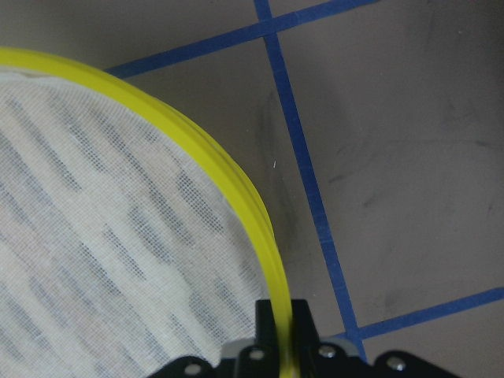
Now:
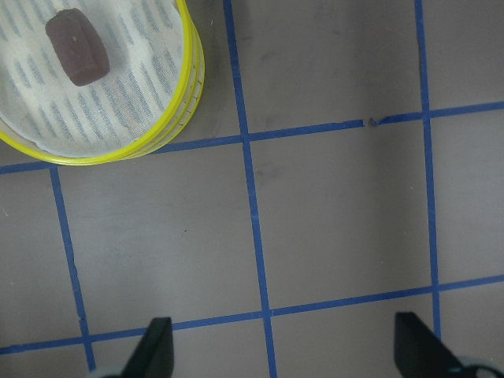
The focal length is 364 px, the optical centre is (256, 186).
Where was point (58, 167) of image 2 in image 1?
out of view
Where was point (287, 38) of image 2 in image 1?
[402, 165]
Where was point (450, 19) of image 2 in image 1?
out of view
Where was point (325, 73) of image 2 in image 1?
[473, 211]
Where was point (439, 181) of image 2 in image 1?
out of view
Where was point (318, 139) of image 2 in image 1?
[475, 318]
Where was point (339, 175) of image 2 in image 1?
out of view
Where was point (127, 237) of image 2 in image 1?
out of view
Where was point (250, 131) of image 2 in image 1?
[359, 323]
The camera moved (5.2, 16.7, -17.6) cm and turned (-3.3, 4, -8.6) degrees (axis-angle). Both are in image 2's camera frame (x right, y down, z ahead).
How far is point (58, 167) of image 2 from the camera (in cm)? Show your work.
In image 1: out of view, so can't triangulate
Estimated depth ≈ 45.5 cm
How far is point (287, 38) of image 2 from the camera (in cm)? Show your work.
In image 1: (402, 165)
Lens distortion: small
Without the rotation = (402, 165) rotated by (3.3, -4, 8.6) degrees = (377, 165)
Disparity in y = 165 - 38 = 127 px
Pixels from centre = 165 - 186 = -21 px
Depth = (focal length · move down - pixels from centre · move ahead) / disparity = (364 · 16.7 - (-21) · (-17.6)) / 127 = (6078.8 - 369.6) / 127 = 5709.2 / 127 = 45.0 cm
